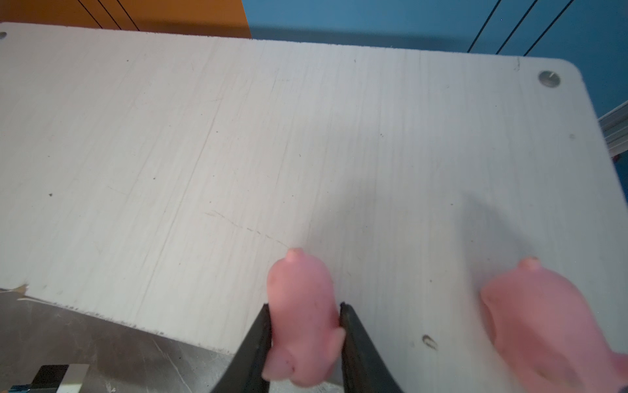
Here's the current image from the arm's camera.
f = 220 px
What left/right and up/down correction puts the small pink pig at pixel x=298, y=282 dead ahead of the jaws?
Answer:
left by 0.2 centimeters; up by 1.8 centimeters
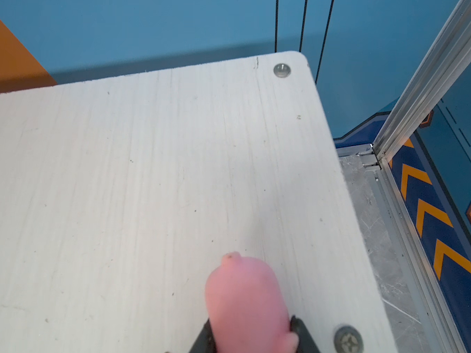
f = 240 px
What left/right and up/down correction puts the pink pig at pixel x=246, y=295 dead ahead of the jaws?
Answer:
left by 0.2 centimeters; up by 1.8 centimeters
